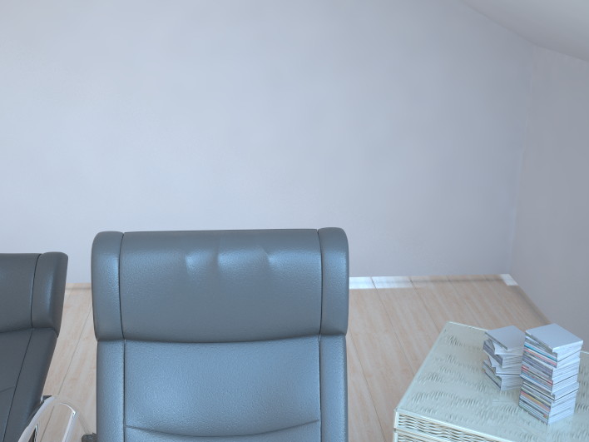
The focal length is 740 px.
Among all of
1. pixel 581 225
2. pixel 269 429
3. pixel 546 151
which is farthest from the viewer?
pixel 546 151

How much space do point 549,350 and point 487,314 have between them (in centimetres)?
195

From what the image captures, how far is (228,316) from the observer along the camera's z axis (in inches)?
82.7

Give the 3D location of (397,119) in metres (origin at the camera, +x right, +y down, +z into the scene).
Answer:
(0.61, -0.61, 4.42)

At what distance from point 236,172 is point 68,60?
117cm

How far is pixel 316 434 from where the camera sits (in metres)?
2.03

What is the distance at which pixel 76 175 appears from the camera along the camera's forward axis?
4.37m

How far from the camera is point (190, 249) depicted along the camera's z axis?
2.08 metres

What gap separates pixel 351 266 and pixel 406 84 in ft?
3.93

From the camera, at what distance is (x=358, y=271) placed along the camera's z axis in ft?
15.6

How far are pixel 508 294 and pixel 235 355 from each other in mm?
2949

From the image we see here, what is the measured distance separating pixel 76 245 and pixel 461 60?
8.46 feet

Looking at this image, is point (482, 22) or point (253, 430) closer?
point (253, 430)

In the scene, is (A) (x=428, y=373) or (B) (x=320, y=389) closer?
(B) (x=320, y=389)

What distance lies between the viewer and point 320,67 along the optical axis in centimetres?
427

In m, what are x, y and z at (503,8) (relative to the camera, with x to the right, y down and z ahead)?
(0.97, -0.99, 3.43)

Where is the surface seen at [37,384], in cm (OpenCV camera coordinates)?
(-88, 55, 250)

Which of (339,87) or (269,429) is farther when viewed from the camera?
(339,87)

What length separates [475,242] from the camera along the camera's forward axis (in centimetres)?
475

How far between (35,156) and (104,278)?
2.54 metres

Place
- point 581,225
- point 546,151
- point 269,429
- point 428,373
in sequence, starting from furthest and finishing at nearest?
point 546,151 → point 581,225 → point 428,373 → point 269,429

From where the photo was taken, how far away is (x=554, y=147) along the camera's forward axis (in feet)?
13.5

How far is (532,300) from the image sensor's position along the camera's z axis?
449cm
